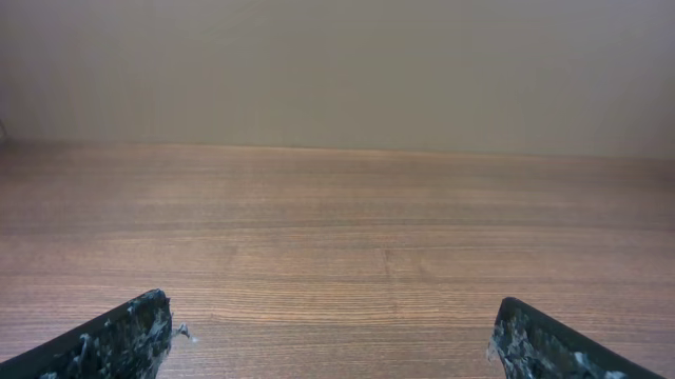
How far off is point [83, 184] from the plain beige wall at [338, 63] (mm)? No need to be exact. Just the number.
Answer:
418
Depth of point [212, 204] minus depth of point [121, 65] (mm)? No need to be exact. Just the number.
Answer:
-105
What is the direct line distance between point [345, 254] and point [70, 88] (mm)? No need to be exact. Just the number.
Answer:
556
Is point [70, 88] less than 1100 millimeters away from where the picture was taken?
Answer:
yep
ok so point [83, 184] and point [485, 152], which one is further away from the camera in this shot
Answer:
point [485, 152]
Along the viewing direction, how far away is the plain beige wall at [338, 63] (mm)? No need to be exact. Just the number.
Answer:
558
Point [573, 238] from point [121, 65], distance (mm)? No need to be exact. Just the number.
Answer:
711
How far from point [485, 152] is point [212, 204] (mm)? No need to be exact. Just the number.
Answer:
493
